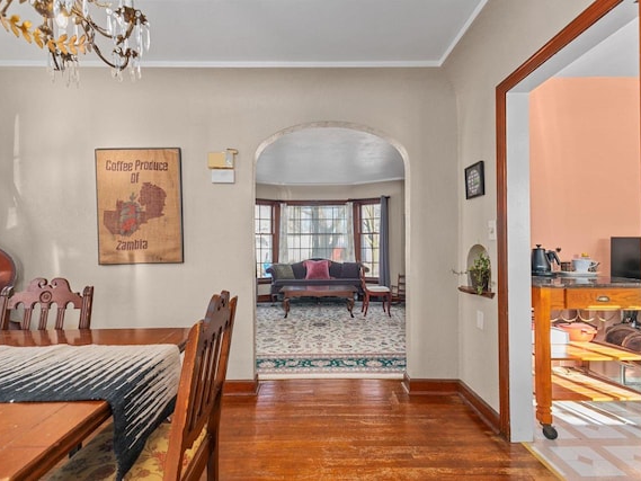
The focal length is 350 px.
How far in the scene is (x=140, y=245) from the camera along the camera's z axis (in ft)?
9.05

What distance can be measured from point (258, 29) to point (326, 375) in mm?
2784

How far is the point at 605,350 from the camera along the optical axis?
2.31m

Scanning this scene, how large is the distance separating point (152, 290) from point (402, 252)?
5.60 meters

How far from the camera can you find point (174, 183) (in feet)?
9.10

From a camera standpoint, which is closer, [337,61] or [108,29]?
[108,29]

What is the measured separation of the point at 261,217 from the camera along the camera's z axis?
25.2 feet

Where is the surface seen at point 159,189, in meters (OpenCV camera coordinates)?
(-1.30, -0.41, 2.76)

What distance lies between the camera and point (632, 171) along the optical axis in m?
3.00

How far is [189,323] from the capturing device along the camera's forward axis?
277 centimetres

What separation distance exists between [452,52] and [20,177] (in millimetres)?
3477

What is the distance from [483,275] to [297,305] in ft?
16.9

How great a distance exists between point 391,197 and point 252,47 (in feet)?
17.8

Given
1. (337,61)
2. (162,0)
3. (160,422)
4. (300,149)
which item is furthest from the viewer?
(300,149)

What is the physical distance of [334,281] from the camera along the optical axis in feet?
22.9

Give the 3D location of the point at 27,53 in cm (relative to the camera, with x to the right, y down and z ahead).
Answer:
(-216, -138, 250)

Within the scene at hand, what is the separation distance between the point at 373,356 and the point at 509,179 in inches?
91.9

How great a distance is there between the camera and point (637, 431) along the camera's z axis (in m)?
2.18

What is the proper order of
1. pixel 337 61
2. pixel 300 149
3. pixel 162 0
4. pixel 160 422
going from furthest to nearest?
pixel 300 149, pixel 337 61, pixel 162 0, pixel 160 422

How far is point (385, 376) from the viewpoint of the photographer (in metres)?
3.10

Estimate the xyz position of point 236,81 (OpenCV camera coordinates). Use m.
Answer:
(-0.68, -1.28, 2.79)

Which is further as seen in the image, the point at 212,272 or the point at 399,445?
the point at 212,272

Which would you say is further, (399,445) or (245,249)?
(245,249)
